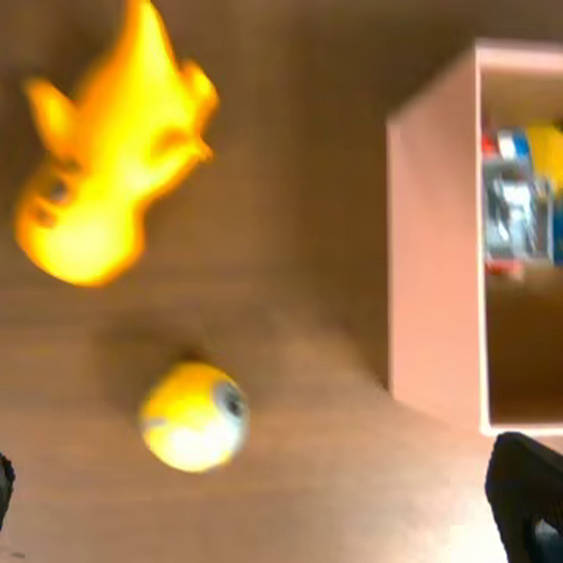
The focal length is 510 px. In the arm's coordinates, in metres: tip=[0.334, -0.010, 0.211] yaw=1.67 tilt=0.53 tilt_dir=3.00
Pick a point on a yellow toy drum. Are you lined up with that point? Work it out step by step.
Yellow toy drum: pixel (193, 413)
Where the gripper would land: (201, 363)
Gap right in the picture ≈ -0.005 m
Gap up in the picture ≈ -0.025 m
Picture right, in the arm's axes = (cos(yaw), sin(yaw)) = (cos(1.67), sin(1.67)) = (-0.099, 0.995)
Picture up, in the arm's axes = (-sin(yaw), cos(yaw)) = (-0.995, -0.099)
Move = gap right × picture right + gap up × picture up = -0.005 × (-0.099, 0.995) + (-0.025) × (-0.995, -0.099) = (0.025, -0.003) m
Goal = tip + move = (0.334, -0.010) + (0.025, -0.003) = (0.359, -0.013) m
Distance to move = √(0.025² + (-0.003)²) = 0.025 m
Lined up (within 0.02 m)? 0.025 ≥ 0.02, so no
